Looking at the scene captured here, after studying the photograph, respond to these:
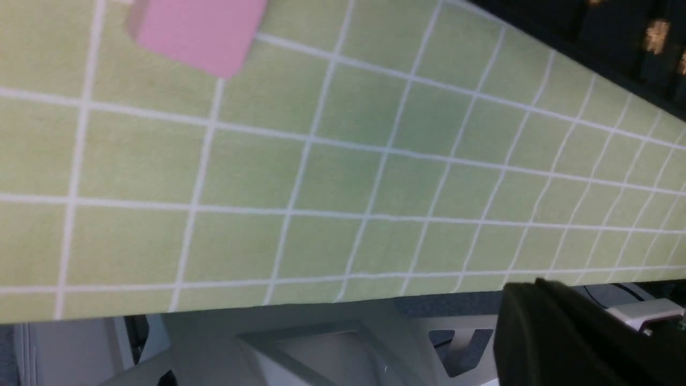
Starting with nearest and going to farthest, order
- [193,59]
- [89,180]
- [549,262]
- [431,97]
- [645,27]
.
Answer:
[193,59], [89,180], [431,97], [645,27], [549,262]

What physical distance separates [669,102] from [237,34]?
34.2cm

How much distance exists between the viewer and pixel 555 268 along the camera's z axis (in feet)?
1.285

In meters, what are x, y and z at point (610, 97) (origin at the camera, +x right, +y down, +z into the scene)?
(0.181, -0.070, 0.332)

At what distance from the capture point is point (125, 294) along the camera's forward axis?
22.3 centimetres

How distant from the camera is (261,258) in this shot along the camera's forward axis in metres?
0.251

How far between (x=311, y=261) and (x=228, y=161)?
3.08 inches

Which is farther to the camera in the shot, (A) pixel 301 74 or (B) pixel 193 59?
(A) pixel 301 74

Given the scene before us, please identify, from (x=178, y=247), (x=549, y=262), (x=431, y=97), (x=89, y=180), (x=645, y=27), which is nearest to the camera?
(x=89, y=180)

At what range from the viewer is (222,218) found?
0.230 m

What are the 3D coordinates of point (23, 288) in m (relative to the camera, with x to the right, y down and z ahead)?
(-0.133, 0.037, 0.201)

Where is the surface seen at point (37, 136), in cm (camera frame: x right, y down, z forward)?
(-11.4, -2.3, 18.0)

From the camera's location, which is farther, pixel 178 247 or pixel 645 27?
pixel 645 27

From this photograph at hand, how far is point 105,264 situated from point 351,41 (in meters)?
0.148

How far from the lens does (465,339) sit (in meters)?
0.622

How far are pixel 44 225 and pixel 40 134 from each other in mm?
38

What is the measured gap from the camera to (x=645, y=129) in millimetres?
369

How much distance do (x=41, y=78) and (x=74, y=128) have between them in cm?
2.1

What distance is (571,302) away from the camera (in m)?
0.103

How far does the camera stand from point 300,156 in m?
0.237

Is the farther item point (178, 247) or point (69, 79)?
point (178, 247)

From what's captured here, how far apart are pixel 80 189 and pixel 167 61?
0.062m

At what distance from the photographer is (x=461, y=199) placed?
0.306 m
